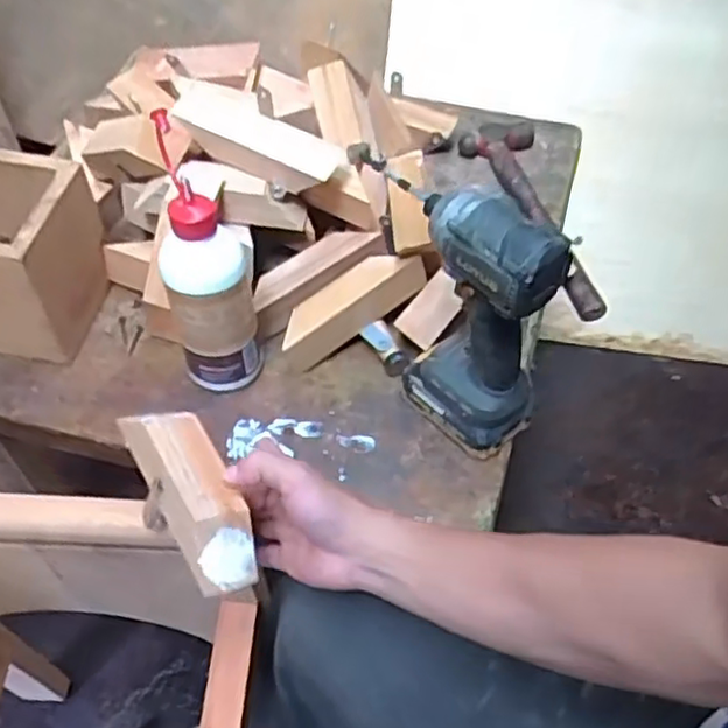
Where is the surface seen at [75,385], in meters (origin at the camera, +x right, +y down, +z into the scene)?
(-0.272, 0.024, 0.741)

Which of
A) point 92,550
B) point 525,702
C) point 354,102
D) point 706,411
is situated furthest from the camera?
point 706,411

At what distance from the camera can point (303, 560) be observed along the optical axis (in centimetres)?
54.5

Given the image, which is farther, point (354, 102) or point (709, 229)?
point (709, 229)

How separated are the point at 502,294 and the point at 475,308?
0.059m

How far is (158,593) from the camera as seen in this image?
27.05 inches

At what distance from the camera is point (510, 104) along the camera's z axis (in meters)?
1.478

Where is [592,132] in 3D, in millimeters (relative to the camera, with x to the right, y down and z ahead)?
(415, -411, 1420)

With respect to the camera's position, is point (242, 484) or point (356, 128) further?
point (356, 128)

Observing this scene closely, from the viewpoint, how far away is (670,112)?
142.9 cm

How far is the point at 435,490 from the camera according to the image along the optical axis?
2.190 feet

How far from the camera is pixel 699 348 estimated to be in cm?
149.2

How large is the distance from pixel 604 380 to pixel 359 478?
2.908 feet

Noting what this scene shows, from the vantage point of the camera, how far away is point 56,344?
749 mm

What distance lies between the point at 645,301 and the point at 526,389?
0.909 m

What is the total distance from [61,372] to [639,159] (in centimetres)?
112.1

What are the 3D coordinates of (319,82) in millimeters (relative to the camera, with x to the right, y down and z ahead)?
(-43, -278, 814)

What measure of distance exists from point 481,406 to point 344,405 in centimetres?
13.8

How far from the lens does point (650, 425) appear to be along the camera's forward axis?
136.8 cm

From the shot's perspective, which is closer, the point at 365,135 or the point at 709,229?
the point at 365,135

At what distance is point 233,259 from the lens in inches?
25.75

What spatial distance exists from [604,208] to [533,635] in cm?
115.1

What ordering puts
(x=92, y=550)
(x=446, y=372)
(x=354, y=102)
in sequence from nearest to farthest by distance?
(x=92, y=550)
(x=446, y=372)
(x=354, y=102)
